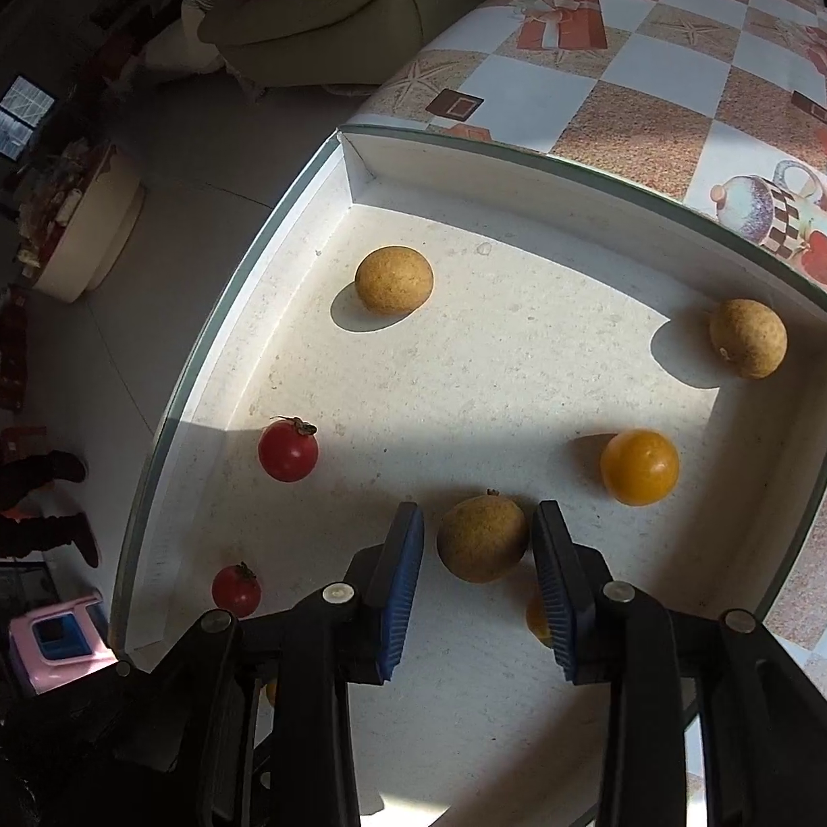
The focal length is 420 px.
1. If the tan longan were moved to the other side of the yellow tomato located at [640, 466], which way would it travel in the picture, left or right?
Right.
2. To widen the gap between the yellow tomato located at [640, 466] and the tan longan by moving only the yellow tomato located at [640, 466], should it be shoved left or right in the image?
Right.
